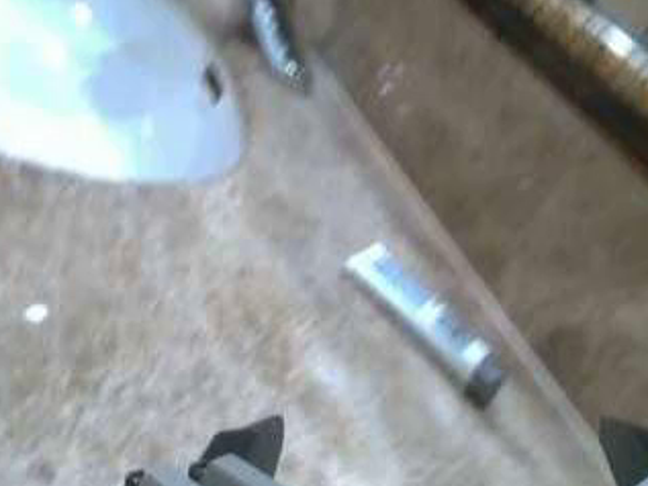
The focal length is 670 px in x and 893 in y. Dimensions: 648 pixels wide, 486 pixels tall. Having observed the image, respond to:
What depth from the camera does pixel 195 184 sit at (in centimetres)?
43.8

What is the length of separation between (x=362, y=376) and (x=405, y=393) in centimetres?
2.7

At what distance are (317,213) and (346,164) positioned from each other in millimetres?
92

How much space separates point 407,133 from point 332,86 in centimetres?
11.9

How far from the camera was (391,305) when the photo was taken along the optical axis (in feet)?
1.408

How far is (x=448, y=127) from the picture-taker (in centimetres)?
56.4

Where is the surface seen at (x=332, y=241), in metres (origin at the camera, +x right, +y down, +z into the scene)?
(0.007, 0.000, 0.465)

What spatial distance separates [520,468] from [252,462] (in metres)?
0.247

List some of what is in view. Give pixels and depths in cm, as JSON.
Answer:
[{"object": "dark cap", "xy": [485, 380], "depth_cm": 40.2}, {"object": "tube", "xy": [432, 325], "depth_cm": 41.9}]

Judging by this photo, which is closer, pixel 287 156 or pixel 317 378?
pixel 317 378

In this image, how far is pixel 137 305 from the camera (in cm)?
33.8

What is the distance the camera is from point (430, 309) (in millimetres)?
427

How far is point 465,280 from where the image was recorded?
521mm

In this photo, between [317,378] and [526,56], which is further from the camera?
[526,56]

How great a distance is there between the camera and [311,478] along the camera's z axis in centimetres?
30.6

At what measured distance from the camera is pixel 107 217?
14.78 inches

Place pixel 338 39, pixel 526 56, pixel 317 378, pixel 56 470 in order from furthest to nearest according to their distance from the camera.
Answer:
pixel 338 39 > pixel 526 56 > pixel 317 378 > pixel 56 470

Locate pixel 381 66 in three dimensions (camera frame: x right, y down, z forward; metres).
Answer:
(0.056, -0.128, 0.640)
